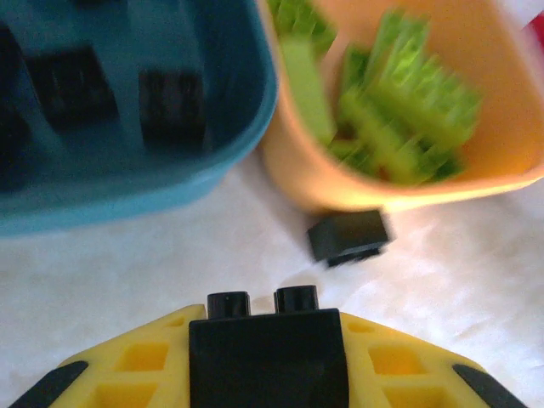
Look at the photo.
Query: Need depth of the spot at x=131, y=308 from the camera.
Result: About 0.156 m.
Query: Guess how far the spot at x=307, y=294 is from the lens.
Result: About 0.076 m.
Query: Quick one: depth of the spot at x=204, y=288?
Result: About 0.167 m.
Query: Which has the larger distance to the camera, the spot at x=82, y=323 or the spot at x=254, y=249?
Result: The spot at x=254, y=249.
Query: the depth at the spot at x=385, y=151?
Result: About 0.178 m.
Query: what is distance of the spot at x=328, y=282 to the camera
Result: About 0.186 m.
